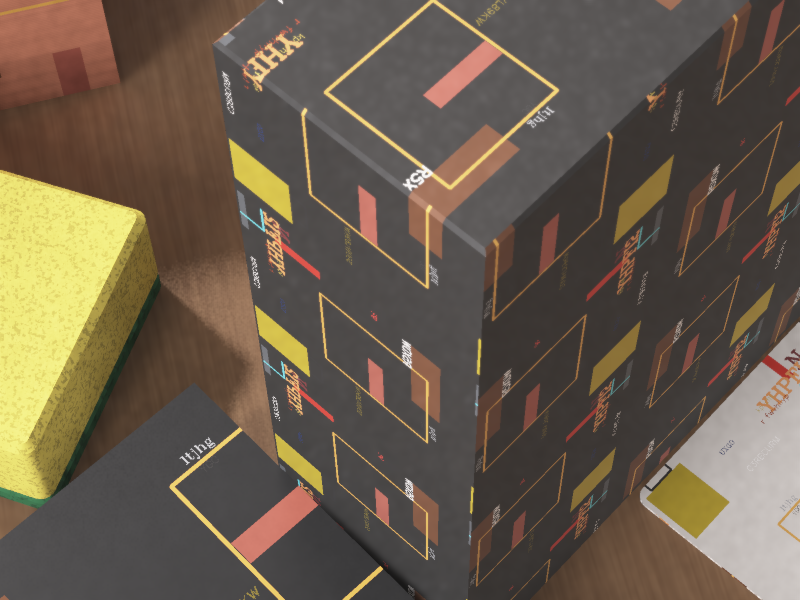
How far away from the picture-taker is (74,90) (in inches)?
21.53

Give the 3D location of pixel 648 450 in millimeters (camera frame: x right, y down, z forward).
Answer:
(61, 37, 468)

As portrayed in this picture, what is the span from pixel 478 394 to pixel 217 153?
220mm

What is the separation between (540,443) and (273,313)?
60 mm

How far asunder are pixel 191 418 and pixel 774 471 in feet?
0.486

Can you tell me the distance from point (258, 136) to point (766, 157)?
113mm

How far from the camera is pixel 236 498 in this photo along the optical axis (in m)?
0.455

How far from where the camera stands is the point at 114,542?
45.0 cm

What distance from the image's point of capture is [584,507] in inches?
17.85

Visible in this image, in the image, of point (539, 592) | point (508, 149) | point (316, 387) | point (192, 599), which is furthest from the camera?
point (539, 592)

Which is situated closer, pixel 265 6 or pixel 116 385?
pixel 265 6

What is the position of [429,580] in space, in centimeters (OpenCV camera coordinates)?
(0.7, 6.3, 43.3)

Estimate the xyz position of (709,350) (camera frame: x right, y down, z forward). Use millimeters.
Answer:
(73, 12, 452)

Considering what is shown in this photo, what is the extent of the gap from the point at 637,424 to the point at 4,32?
205 mm

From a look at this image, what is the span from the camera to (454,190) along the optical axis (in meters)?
0.301

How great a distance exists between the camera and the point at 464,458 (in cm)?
36.3

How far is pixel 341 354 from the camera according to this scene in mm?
373

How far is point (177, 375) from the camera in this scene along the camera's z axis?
0.503 metres

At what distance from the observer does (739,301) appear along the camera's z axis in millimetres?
445

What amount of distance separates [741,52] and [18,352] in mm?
211

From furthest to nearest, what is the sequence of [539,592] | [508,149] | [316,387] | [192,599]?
1. [539,592]
2. [192,599]
3. [316,387]
4. [508,149]

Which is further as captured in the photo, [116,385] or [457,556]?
[116,385]

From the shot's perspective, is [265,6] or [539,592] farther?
[539,592]
